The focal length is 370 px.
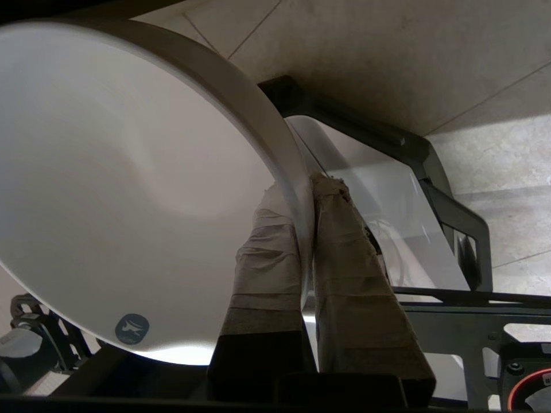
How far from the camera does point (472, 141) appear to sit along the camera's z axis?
2.112 feet

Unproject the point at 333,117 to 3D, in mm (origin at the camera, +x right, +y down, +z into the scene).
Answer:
(72, -110, 463)

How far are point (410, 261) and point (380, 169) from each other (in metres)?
0.167

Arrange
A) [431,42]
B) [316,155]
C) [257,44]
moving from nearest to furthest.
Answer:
[316,155]
[431,42]
[257,44]

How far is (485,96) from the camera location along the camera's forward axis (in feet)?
1.964

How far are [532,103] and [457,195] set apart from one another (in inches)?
7.78

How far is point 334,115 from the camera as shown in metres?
0.467

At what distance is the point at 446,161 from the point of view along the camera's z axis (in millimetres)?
679

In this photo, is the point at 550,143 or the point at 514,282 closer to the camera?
the point at 550,143

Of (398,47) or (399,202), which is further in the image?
(398,47)

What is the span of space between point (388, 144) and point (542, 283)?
53.8cm

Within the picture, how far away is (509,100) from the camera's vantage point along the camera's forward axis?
589mm

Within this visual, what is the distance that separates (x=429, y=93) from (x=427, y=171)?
0.207 m

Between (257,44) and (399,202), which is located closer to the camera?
(399,202)

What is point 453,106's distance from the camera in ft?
2.048

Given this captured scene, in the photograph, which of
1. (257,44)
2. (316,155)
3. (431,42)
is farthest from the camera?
(257,44)

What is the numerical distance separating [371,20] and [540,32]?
240 millimetres

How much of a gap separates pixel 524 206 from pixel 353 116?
0.421 metres

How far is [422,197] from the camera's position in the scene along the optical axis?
496mm

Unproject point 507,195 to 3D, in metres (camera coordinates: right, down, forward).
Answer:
(0.421, -0.019, 0.674)

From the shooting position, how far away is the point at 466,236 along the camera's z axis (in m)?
0.534

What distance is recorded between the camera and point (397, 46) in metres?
0.605

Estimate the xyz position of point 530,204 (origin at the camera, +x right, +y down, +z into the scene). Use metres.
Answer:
(0.458, -0.004, 0.668)
